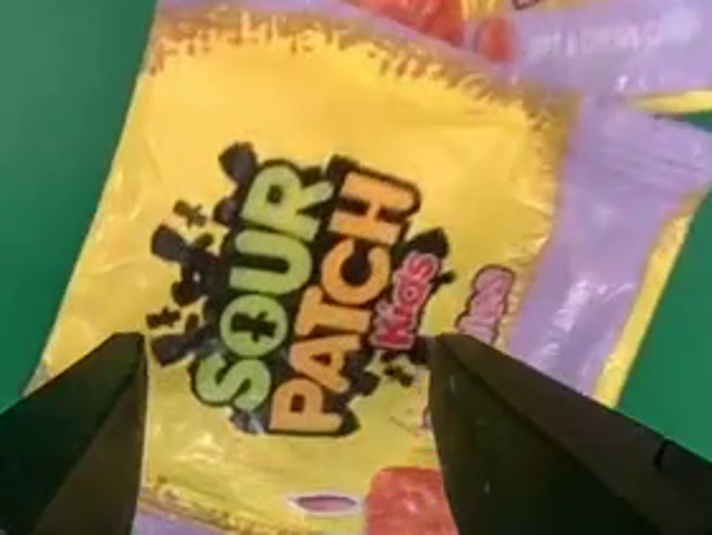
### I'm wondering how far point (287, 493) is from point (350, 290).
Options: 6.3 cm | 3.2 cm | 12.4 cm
3.2 cm

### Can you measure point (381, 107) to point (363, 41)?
0.9 cm

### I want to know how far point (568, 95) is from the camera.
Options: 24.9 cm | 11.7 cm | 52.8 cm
11.7 cm

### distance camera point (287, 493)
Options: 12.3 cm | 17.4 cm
12.3 cm

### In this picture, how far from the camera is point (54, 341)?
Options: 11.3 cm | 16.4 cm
11.3 cm

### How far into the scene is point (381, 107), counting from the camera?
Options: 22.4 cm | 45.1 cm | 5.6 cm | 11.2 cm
11.2 cm

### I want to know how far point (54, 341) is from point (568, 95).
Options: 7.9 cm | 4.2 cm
7.9 cm

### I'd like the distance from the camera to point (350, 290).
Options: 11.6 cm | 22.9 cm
11.6 cm

